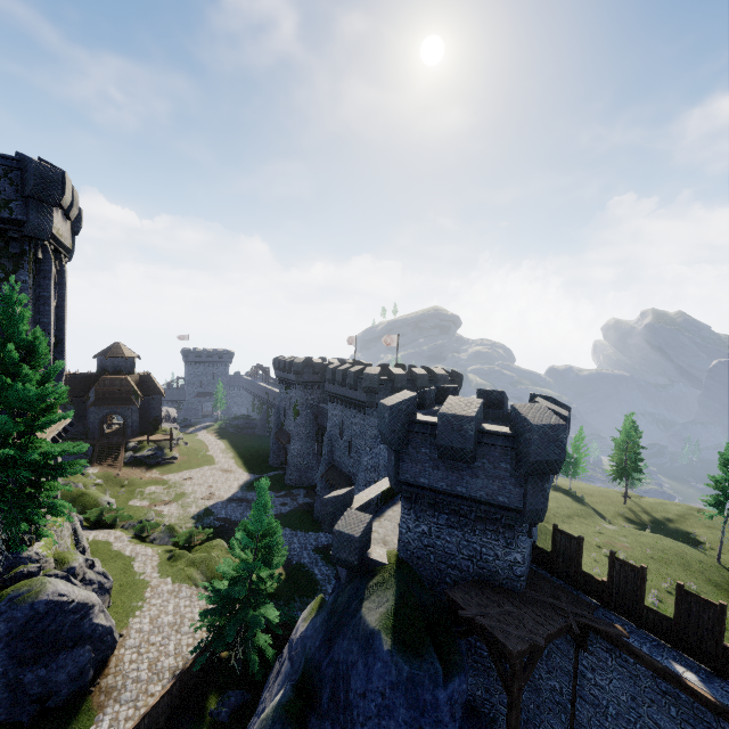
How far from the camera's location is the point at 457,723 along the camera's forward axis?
11.4 meters

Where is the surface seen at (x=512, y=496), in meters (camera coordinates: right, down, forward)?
(5.17, 4.61, 12.78)

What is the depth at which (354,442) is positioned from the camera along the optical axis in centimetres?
3581

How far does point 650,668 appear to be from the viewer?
418 inches

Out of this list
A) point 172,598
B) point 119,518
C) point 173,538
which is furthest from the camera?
point 119,518

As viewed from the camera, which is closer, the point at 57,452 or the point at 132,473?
the point at 57,452

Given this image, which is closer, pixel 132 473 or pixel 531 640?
pixel 531 640

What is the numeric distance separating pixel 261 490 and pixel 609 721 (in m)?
17.0

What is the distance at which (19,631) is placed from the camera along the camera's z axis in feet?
49.7

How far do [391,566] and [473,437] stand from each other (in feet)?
22.7

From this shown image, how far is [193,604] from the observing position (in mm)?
23672

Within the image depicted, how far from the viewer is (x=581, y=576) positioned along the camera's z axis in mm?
13484

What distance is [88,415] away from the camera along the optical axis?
51.9 m

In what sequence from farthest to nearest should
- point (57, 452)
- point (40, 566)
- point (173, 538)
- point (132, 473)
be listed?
point (132, 473), point (173, 538), point (40, 566), point (57, 452)

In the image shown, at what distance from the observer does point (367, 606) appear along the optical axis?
1421 centimetres

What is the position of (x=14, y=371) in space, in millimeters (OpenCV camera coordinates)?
(-13934, 295, 14500)

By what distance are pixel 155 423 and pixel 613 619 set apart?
62.7 metres

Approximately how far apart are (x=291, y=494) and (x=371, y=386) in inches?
914

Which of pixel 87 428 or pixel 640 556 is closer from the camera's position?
pixel 640 556

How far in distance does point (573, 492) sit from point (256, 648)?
49.7 m

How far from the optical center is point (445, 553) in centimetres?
1453

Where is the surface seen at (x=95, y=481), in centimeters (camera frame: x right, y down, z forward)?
(-3176, 1376, 4297)

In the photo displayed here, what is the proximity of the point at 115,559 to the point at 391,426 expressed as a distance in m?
26.4
